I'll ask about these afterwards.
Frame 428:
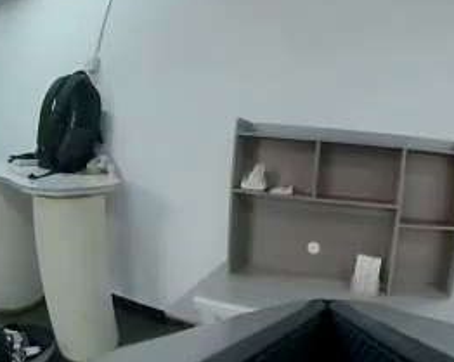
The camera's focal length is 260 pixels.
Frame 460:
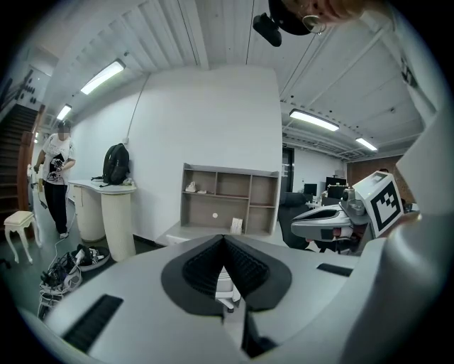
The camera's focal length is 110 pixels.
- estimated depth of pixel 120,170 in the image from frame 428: 56.8 inches.
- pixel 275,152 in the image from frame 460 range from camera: 41.9 inches.
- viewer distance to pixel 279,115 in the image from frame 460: 41.8 inches.
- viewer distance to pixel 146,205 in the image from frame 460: 43.6 inches.
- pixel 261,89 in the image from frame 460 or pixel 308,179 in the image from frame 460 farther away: Pixel 308,179 in the image from frame 460.
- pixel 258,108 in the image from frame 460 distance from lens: 41.9 inches.
